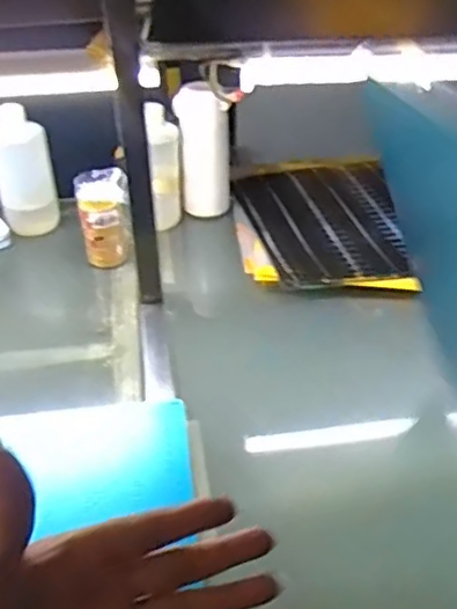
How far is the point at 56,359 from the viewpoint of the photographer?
0.747 m

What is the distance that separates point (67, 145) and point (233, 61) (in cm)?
33.0

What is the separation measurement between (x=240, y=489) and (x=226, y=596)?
0.646m

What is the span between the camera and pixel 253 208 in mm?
1007

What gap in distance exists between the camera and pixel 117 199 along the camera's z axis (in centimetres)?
86.1

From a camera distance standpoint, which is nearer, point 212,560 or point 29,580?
point 29,580

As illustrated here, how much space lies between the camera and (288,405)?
100.0 cm

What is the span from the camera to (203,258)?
1.078m

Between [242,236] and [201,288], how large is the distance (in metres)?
0.164

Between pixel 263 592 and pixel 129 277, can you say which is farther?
pixel 129 277

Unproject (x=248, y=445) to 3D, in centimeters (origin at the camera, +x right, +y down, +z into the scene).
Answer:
(2.9, 20.4, 98.6)

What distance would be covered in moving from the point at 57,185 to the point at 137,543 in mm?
765

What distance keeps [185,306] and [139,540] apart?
0.758 meters

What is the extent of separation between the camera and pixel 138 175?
72.1 cm

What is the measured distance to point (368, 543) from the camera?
904mm

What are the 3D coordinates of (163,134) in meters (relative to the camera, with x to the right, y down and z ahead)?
(-0.083, -0.216, 0.902)

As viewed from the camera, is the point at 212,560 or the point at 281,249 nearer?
the point at 212,560

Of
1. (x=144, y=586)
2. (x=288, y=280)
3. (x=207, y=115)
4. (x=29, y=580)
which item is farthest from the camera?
(x=207, y=115)

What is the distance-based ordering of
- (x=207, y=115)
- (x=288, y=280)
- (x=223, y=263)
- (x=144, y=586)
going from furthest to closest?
(x=223, y=263) → (x=207, y=115) → (x=288, y=280) → (x=144, y=586)

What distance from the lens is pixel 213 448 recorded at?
97.8cm

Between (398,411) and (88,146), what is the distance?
567 millimetres

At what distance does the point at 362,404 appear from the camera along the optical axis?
0.972 m

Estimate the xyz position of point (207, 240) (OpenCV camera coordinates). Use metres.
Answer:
(-0.031, -0.097, 1.061)
